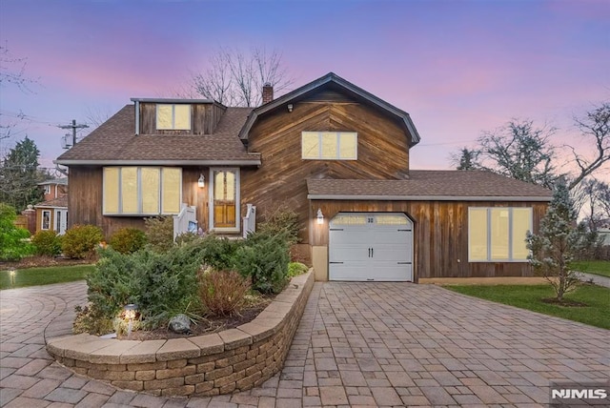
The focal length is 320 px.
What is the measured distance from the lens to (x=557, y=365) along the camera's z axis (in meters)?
4.14

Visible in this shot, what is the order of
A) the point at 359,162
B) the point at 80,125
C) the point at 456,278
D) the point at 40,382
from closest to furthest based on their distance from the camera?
1. the point at 40,382
2. the point at 456,278
3. the point at 359,162
4. the point at 80,125

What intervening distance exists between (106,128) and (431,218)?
13.1m

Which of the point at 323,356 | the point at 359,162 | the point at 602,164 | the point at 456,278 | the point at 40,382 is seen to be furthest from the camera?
the point at 602,164

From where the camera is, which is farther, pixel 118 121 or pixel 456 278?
pixel 118 121

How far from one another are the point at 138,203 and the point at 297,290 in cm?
815

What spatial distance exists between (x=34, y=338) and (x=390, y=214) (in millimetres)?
9028

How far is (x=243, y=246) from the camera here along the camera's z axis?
21.0 ft

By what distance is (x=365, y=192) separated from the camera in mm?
10398

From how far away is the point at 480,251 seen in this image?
33.9ft

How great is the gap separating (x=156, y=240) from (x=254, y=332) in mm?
7166

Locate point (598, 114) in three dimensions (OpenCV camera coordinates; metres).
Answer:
(18.00, -5.47, 19.88)

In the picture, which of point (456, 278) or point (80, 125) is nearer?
point (456, 278)

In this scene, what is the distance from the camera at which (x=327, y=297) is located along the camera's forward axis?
791 centimetres

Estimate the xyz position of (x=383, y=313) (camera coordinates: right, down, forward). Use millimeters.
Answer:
(1596, 2215, 6570)

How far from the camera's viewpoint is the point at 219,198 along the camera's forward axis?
12.1 m

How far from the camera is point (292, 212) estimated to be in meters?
11.5

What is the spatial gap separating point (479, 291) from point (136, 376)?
899 centimetres

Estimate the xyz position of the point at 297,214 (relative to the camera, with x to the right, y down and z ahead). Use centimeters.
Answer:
(-26, 40, 1171)

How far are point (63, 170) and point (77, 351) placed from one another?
47.2 feet

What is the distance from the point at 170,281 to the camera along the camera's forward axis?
12.4ft

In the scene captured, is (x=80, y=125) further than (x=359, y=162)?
Yes

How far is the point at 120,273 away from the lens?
3982 mm
